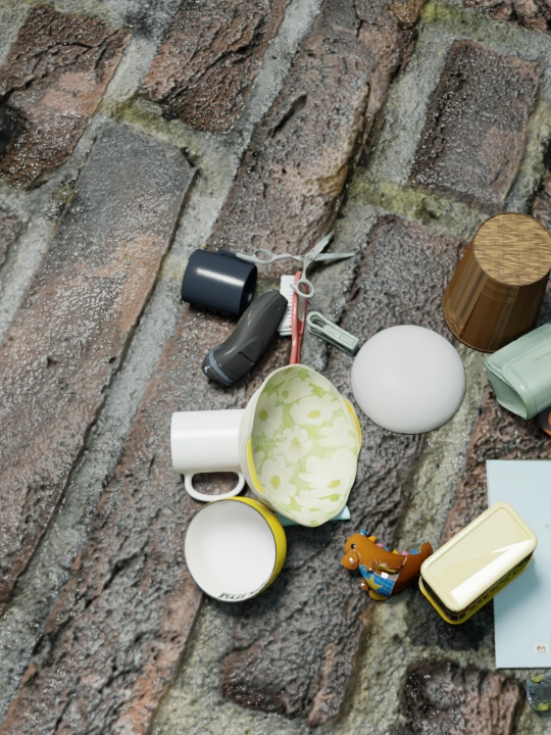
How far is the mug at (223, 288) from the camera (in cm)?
121.6
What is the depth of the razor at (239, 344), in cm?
118.2
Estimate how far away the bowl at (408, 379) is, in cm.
119.7
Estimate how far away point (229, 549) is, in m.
1.044
